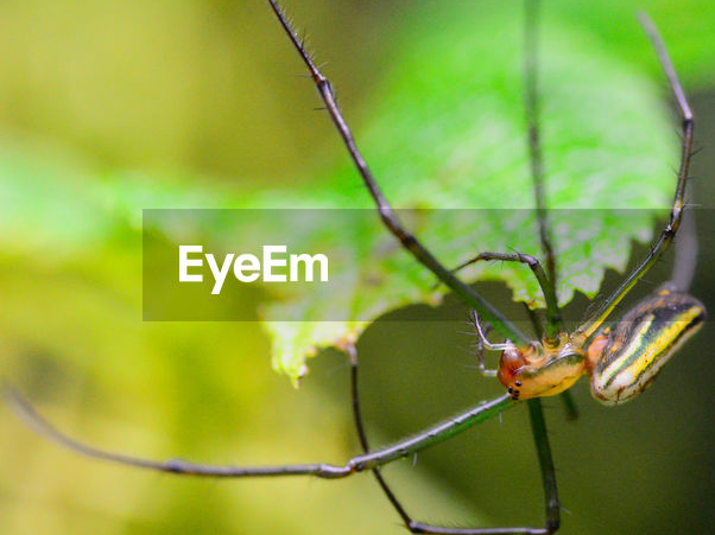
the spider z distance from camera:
6.7 cm.
